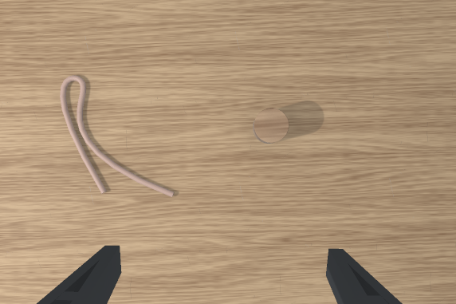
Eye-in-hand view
1. In camera terms, does the TCP go up or down to point at the point at (392,55)?
up
2. What's the along-axis gap between the gripper tips and the cylinder at (270,125), in m?
0.278m
3. What is the depth gap between the gripper fingertips and the point at (392,55), along the approach direction only, in m?
0.335m
4. Fingertip proximity: the point at (448,257) or the point at (324,231)?
the point at (324,231)
5. Give me the side offset to the cylinder at (270,125), measured from the fingertips. [m]
right: 0.046m
6. If you want to line up with the point at (392,55), is it a left or a right move?
right
